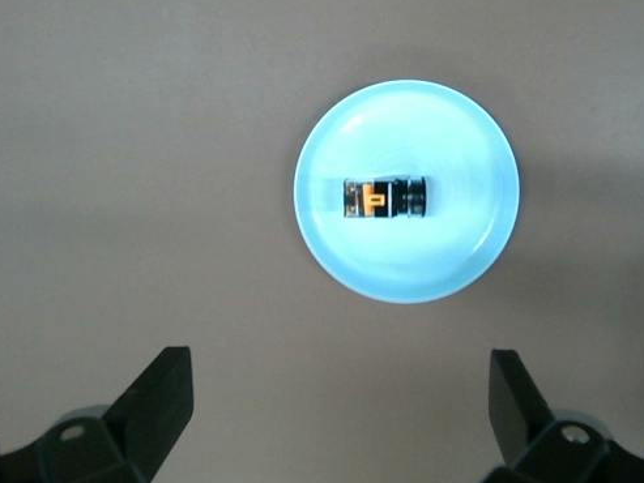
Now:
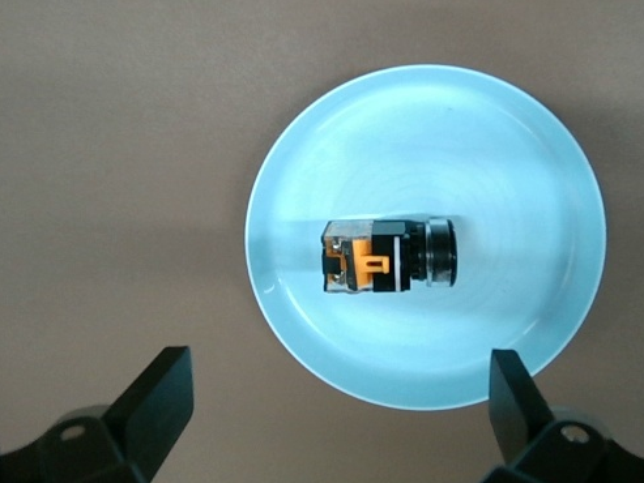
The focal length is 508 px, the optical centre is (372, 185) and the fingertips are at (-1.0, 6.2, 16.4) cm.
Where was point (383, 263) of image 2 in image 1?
[381, 199]
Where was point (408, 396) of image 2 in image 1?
[393, 292]
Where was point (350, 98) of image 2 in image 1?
[363, 99]
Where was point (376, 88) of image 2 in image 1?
[380, 93]
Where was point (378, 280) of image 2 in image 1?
[377, 209]
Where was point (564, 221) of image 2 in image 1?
[495, 179]
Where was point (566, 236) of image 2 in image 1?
[496, 190]
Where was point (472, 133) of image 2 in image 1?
[438, 124]
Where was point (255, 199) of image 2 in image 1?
[302, 161]
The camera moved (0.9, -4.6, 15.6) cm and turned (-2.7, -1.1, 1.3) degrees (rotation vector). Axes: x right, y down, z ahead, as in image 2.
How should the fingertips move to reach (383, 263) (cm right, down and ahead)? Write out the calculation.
Match in image 1: (381, 199)
Lens distortion: small
Without the rotation = (381, 199) rotated by (2.7, 1.1, -1.3) degrees = (391, 175)
Parallax in y = 175 - 263 = -88 px
Pixels from centre = 175 - 185 = -10 px
Depth = (focal length * move down - pixels from centre * move ahead) / parallax = (508 * (-4.6) - (-10) * 15.6) / (-88) = (-2336.8 - (-156)) / (-88) = -2180.8 / (-88) = 24.8 cm
Right of the camera = (x - centre x) * depth / focal length = (383 - 372) * 24.8 / 508 = 0.5 cm
Down from the camera = (y - centre y) * depth / focal length = (263 - 185) * 24.8 / 508 = 3.8 cm
Offset = (right, down, depth) - fingertips = (0.5, 3.8, 24.8) - (-1.0, 6.2, 16.4) = (1.5, -2.4, 8.4) cm
Would the fingertips close on that exact spot? no
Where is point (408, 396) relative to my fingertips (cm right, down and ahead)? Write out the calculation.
Match in image 1: (393, 292)
Lens distortion: small
Without the rotation = (393, 292) rotated by (2.7, 1.1, -1.3) degrees = (405, 267)
Parallax in y = 267 - 396 = -129 px
Pixels from centre = 267 - 185 = 82 px
Depth = (focal length * move down - pixels from centre * move ahead) / parallax = (508 * (-4.6) - 82 * 15.6) / (-129) = (-2336.8 - 1279.2) / (-129) = -3616 / (-129) = 28.0 cm
Right of the camera = (x - centre x) * depth / focal length = (408 - 372) * 28.0 / 508 = 2.0 cm
Down from the camera = (y - centre y) * depth / focal length = (396 - 185) * 28.0 / 508 = 11.6 cm
Offset = (right, down, depth) - fingertips = (2.0, 11.6, 28.0) - (-1.0, 6.2, 16.4) = (3.0, 5.4, 11.6) cm
Would the fingertips close on that exact spot? no
